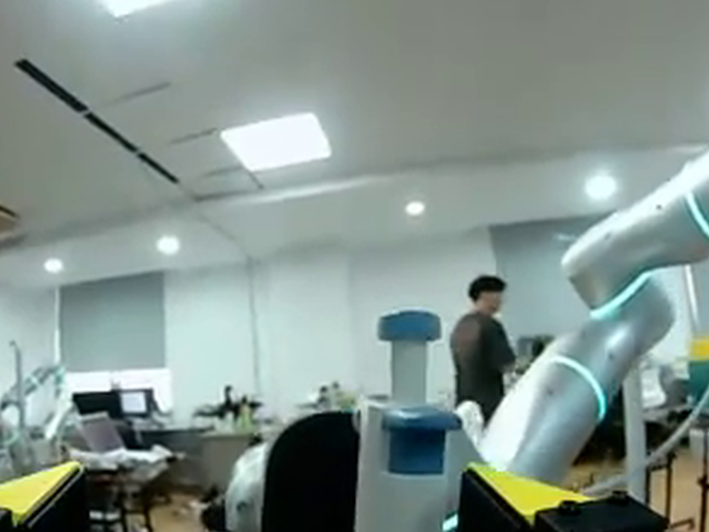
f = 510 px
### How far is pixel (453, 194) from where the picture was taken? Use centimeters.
Roughly 443 cm

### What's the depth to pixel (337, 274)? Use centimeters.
Roughly 544 cm

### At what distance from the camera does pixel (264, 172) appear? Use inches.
Roughly 147 in

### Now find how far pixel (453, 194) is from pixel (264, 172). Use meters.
Roughly 1.68 m

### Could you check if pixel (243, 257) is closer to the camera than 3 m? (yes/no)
No

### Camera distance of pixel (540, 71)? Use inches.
Roughly 108 in

